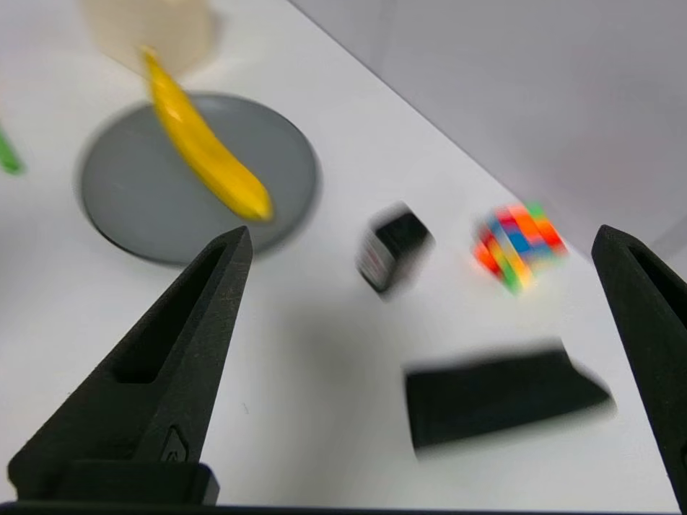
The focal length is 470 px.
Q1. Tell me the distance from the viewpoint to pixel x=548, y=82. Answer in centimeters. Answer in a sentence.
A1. Along the camera's viewing axis, pixel x=548, y=82 is 41.8 cm out.

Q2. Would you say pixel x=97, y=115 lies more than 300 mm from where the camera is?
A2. Yes.

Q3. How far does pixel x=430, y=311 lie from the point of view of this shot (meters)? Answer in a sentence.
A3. Pixel x=430, y=311 is at a depth of 0.462 m.

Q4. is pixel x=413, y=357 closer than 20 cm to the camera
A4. No.

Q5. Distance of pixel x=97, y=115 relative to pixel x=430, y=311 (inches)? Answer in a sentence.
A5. A string stretched from pixel x=430, y=311 to pixel x=97, y=115 would measure 16.3 in.

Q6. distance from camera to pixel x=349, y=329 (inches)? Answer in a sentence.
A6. Looking through the camera, pixel x=349, y=329 is about 17.2 in away.

